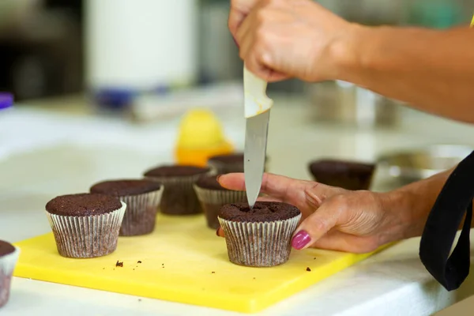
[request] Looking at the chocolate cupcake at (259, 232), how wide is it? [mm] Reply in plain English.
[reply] Approximately 62 mm.
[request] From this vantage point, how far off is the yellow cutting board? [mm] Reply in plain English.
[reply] Its depth is about 1077 mm.
